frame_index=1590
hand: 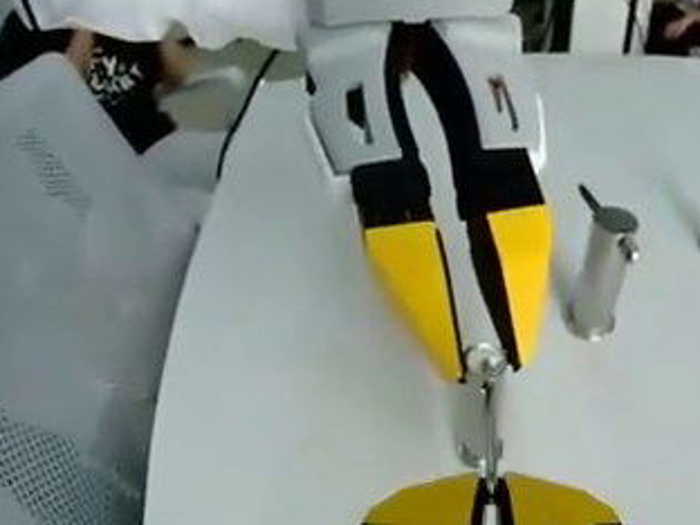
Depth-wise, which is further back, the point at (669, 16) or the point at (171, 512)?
the point at (669, 16)

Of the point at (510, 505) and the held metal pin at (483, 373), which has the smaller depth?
the point at (510, 505)

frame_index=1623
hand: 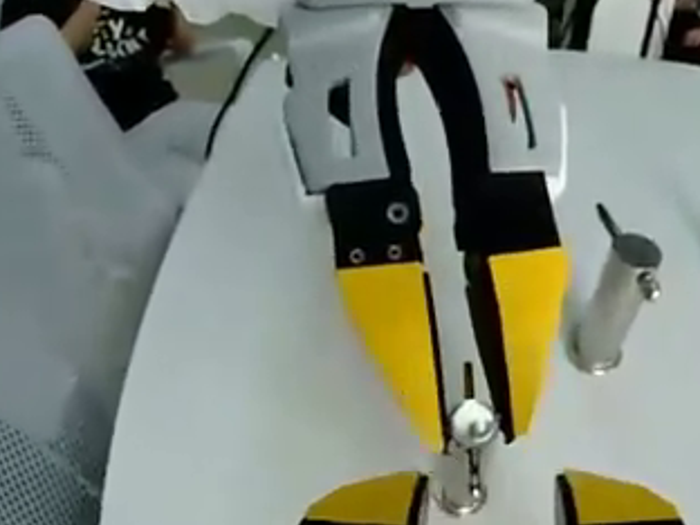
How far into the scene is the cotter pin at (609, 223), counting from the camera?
about 16.3cm

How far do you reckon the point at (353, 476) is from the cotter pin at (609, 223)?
about 13.7cm

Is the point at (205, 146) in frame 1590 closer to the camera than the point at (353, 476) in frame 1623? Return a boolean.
false

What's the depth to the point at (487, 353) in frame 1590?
about 13.5cm

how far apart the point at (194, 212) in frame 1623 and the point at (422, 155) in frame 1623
about 15.7cm

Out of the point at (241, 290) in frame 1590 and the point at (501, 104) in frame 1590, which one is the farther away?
the point at (241, 290) in frame 1590

